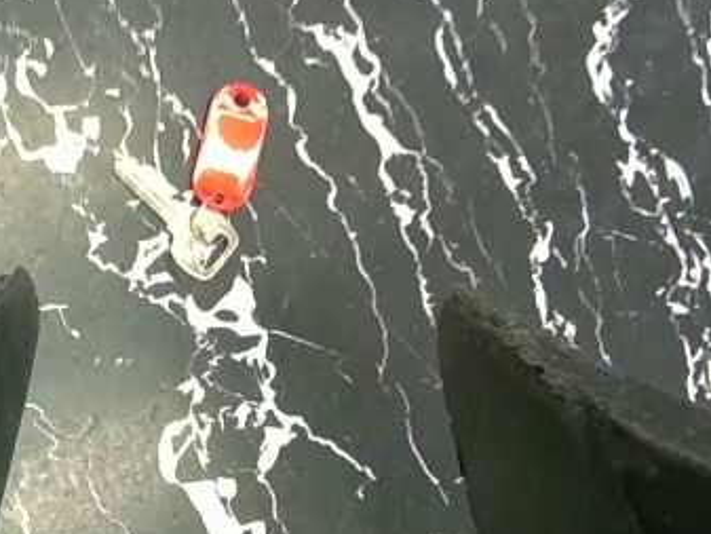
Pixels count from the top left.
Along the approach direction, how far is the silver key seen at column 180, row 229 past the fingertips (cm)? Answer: 9.8
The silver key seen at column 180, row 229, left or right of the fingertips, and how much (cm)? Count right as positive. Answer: -2.1
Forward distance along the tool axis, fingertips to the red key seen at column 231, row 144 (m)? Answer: 0.126
